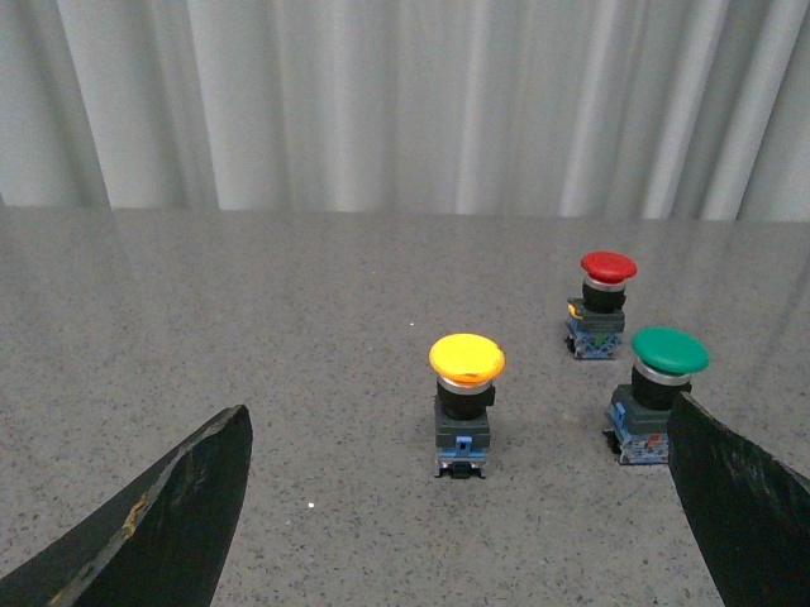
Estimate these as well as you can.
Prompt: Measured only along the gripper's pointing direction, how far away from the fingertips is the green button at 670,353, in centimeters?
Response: 14.3

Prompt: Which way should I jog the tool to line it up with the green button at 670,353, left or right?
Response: right

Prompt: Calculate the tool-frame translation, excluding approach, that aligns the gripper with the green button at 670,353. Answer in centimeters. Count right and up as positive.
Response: 13.3, -8.4

